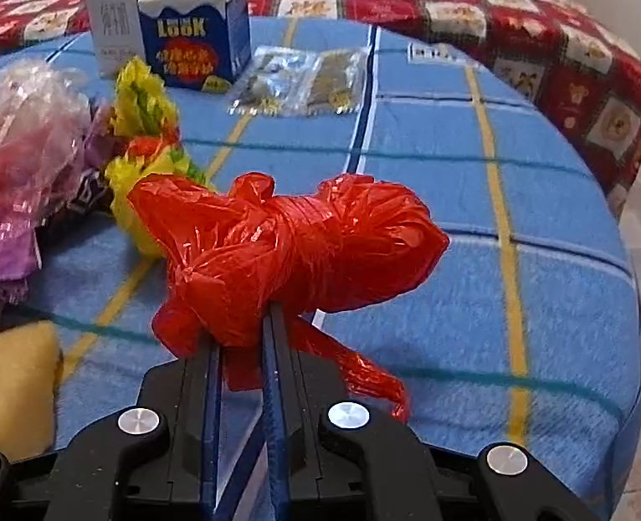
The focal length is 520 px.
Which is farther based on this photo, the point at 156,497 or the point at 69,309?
the point at 69,309

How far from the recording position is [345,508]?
68mm

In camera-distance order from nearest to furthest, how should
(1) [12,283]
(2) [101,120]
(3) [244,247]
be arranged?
(3) [244,247]
(1) [12,283]
(2) [101,120]

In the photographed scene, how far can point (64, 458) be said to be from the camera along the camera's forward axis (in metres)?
0.064

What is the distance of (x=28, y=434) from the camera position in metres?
0.127

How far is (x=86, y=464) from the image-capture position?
6.4cm

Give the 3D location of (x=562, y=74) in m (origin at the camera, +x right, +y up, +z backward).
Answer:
(0.331, 0.231, -0.602)

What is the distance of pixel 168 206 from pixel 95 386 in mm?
81

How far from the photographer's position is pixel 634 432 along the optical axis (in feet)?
0.557

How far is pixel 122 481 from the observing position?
2.52 inches

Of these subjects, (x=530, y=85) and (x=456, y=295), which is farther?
(x=530, y=85)

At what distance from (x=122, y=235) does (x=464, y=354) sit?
0.551 feet

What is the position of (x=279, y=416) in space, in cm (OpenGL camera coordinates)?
(-0.6, -2.5, -8.1)

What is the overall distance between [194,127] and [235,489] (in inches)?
9.96

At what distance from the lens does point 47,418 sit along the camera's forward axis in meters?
0.147

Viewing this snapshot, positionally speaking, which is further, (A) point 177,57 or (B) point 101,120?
(A) point 177,57

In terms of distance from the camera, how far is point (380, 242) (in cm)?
13.3

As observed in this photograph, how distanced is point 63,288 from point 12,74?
14.4cm

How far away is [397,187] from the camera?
147 mm

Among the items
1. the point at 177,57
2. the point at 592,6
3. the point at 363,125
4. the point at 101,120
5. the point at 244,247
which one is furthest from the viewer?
the point at 592,6

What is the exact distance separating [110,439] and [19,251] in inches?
6.07

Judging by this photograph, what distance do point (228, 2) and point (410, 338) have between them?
0.288 metres

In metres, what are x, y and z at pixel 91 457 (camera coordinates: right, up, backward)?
(-0.031, -0.029, -0.065)
